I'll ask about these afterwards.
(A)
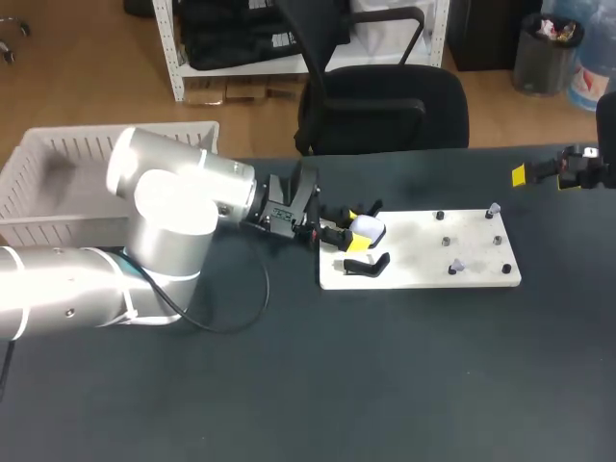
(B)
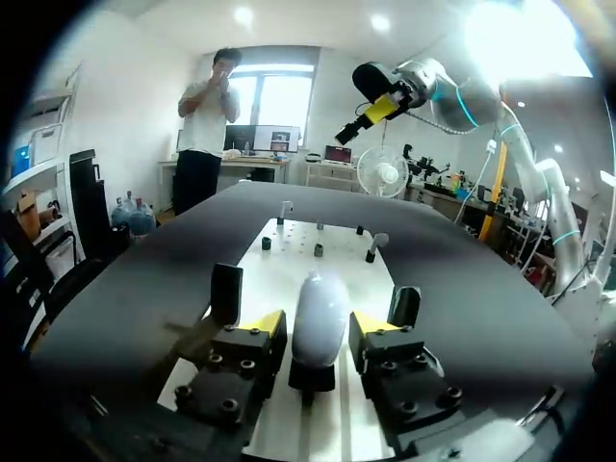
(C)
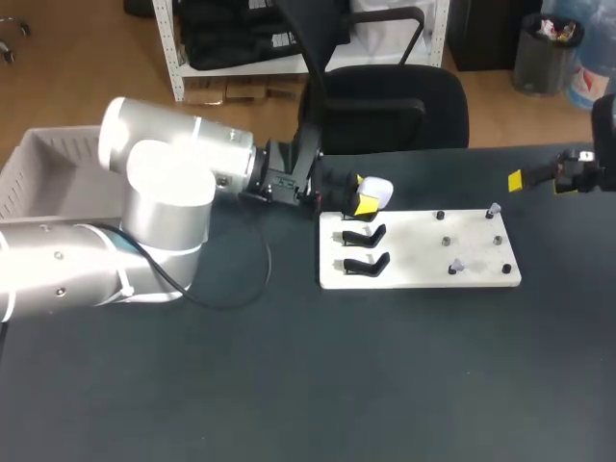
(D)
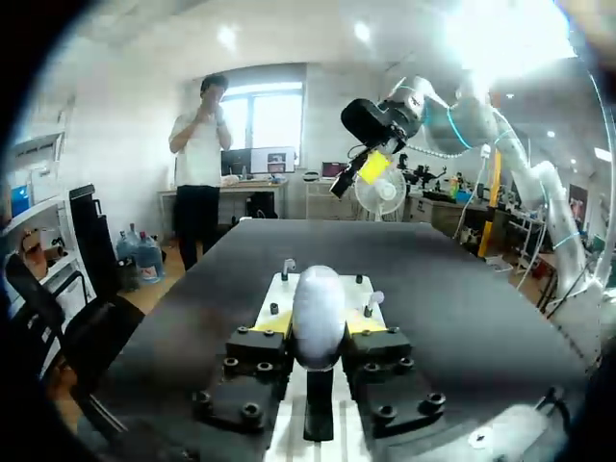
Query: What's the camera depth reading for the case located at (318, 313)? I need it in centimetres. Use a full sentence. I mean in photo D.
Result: The distance from the camera to the case located at (318, 313) comes out to 8.5 centimeters.
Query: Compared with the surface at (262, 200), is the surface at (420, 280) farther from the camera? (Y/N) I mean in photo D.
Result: N
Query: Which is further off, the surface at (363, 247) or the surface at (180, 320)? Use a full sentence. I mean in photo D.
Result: Between the surface at (363, 247) and the surface at (180, 320), the greater distance from the camera belongs to the surface at (363, 247).
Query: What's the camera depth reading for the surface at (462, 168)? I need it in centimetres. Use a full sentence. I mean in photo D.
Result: The distance from the camera to the surface at (462, 168) is 249.0 centimeters.
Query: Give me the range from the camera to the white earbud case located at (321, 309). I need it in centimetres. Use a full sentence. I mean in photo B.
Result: In camera coordinates, the white earbud case located at (321, 309) has a depth of 7.9 centimeters.
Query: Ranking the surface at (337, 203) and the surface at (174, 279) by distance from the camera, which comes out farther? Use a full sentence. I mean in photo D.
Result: Of the surface at (337, 203) and the surface at (174, 279), the more remote from the camera is the surface at (337, 203).
